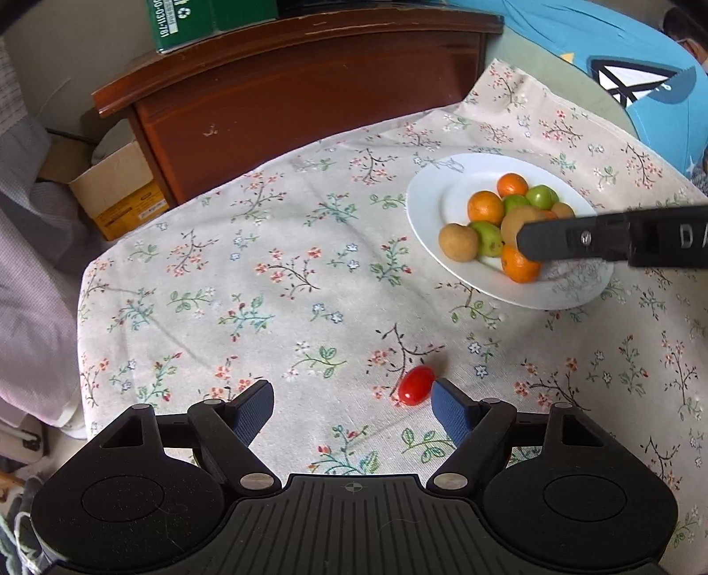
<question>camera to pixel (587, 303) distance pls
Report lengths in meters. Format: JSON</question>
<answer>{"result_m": 0.222}</answer>
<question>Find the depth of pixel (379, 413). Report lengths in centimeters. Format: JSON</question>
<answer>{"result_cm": 19.1}</answer>
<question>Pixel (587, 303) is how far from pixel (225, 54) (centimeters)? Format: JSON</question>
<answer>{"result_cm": 37.7}</answer>
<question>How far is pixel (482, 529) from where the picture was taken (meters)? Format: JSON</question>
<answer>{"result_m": 0.044}</answer>
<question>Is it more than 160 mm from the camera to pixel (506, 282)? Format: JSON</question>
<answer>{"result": true}</answer>
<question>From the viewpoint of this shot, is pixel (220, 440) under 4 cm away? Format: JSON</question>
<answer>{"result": false}</answer>
